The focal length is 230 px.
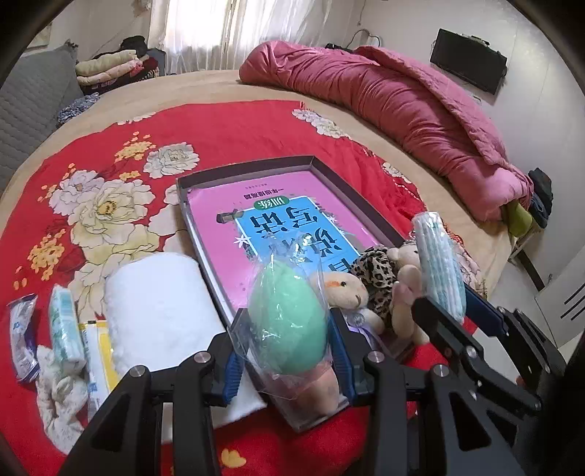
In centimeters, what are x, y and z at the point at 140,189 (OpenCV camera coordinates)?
(-23.3, -10.4, 28.3)

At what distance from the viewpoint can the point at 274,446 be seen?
13.0cm

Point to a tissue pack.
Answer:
(64,326)

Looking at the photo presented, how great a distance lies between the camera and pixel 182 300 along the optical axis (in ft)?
0.43

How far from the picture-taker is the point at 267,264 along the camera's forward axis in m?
0.11

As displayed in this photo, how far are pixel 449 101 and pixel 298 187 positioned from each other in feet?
1.78

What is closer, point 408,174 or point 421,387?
point 421,387

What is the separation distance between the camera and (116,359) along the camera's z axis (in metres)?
0.10

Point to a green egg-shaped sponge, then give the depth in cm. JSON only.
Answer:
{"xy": [289, 319], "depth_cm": 9.7}

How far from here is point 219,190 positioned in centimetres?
28.7

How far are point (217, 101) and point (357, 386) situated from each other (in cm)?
80.8

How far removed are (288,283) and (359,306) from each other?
10.3 centimetres

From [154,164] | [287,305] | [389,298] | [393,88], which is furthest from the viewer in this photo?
[393,88]

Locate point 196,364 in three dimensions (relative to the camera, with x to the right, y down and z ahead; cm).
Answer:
(-3.4, 4.0, 7.1)

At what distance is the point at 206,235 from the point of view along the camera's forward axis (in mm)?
240

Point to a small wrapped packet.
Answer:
(22, 337)

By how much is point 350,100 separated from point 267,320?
91.4 centimetres

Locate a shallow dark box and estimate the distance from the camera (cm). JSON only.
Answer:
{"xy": [325, 169], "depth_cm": 33.6}

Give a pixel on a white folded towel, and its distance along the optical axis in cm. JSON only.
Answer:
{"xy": [161, 304], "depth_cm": 12.1}

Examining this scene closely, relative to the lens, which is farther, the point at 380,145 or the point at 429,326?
the point at 380,145

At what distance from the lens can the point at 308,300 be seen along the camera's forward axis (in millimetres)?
105

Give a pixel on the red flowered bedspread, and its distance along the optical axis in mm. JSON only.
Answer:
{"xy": [219, 132], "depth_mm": 422}

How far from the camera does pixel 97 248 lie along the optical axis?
0.672 feet
